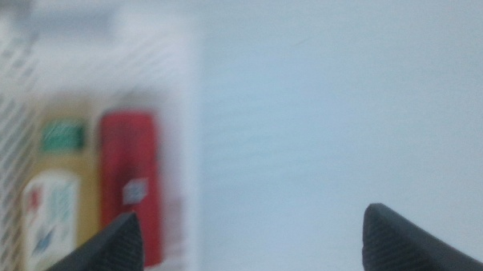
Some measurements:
To center the gripper on the red cola can near column 132, row 184, go left or right?
left

How far must the end effector move forward until its tips are level with the red cola can near column 132, row 184? I need it in centimetres. Digits only.
18.0

